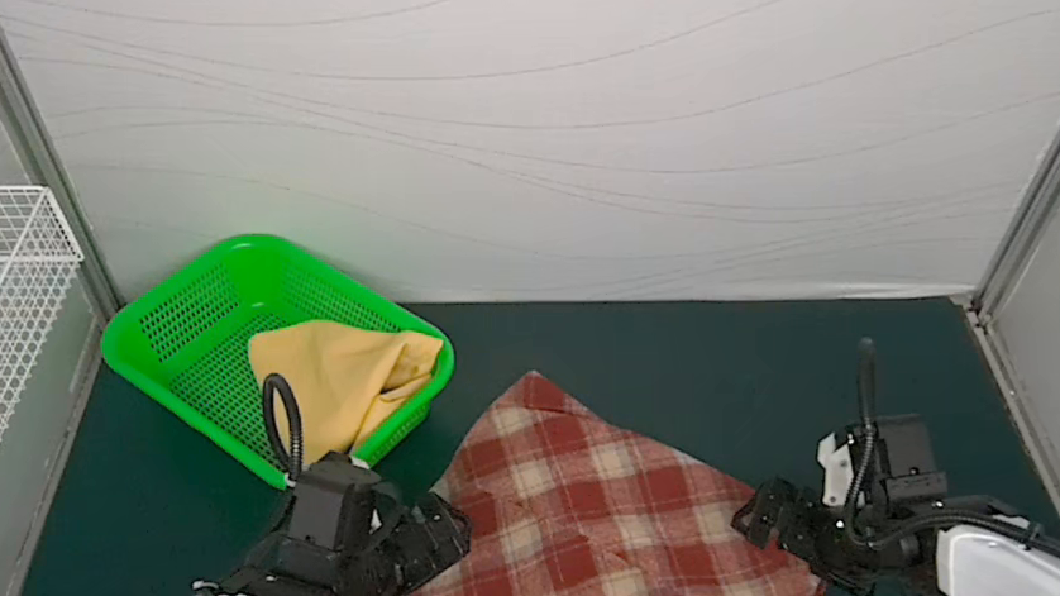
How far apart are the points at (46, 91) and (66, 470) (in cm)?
42.6
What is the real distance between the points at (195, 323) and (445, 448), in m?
0.372
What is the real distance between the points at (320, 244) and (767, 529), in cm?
67.9
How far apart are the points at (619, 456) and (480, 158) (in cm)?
38.9
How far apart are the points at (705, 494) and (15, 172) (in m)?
0.865
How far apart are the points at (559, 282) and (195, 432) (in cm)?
50.9
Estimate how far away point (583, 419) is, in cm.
109.6
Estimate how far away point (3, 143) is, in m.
1.031
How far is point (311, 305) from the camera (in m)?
1.191
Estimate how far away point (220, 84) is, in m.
1.017
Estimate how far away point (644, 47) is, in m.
0.994
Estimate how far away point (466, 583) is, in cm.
97.1
